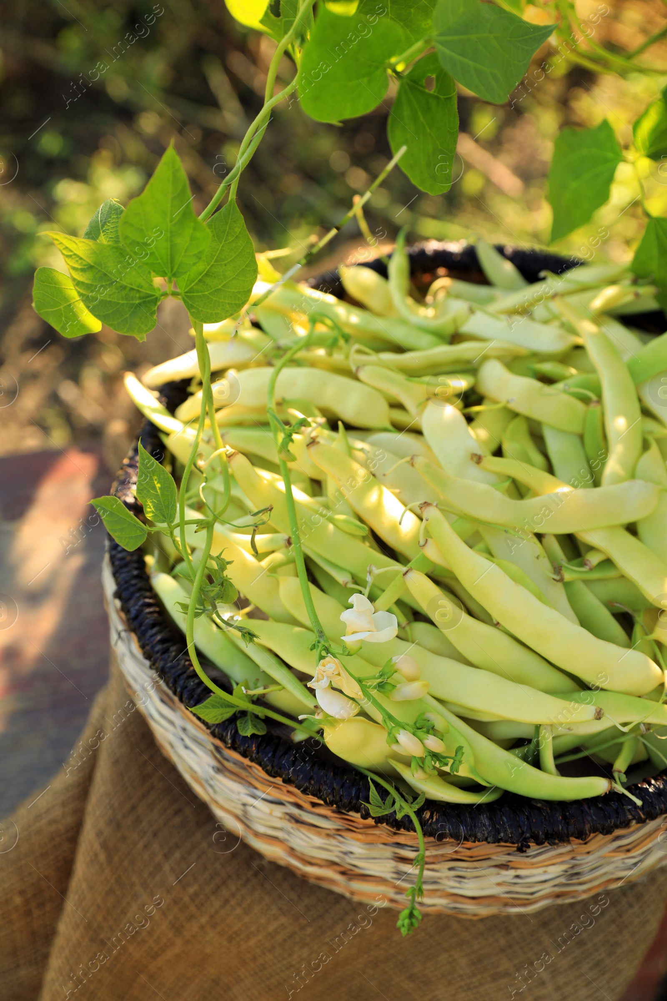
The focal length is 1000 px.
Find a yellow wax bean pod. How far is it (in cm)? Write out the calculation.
Location: (443, 671)
Edge pixels: (281, 596), (590, 719)
Size in pixels = sqrt((590 - 281)**2 + (719 - 596)**2) = 333 px
Actual size ~ 12.5 cm
Depth = focal length * actual size / size in pixels = 1000 * 12.5 / 333 = 37.5 cm
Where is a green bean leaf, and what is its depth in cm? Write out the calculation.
Location: (426, 125)
Edge pixels: (424, 58), (429, 193)
Size in pixels = sqrt((429 - 424)**2 + (193 - 58)**2) = 135 px
Actual size ~ 4.9 cm
Depth = focal length * actual size / size in pixels = 1000 * 4.9 / 135 = 36.3 cm
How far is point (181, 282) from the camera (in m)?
0.316
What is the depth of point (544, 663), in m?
0.393
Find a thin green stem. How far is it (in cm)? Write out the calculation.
Location: (291, 499)
Edge pixels: (282, 358), (318, 658)
Size in pixels = sqrt((318 - 282)**2 + (658 - 358)**2) = 302 px
Actual size ~ 10.7 cm
Depth = focal length * actual size / size in pixels = 1000 * 10.7 / 302 = 35.4 cm
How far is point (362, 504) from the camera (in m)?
0.405
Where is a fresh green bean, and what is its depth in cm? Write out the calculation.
Location: (545, 506)
Edge pixels: (415, 468), (651, 509)
Size in pixels = sqrt((651 - 415)**2 + (509 - 468)**2) = 240 px
Actual size ~ 9.7 cm
Depth = focal length * actual size / size in pixels = 1000 * 9.7 / 240 = 40.4 cm
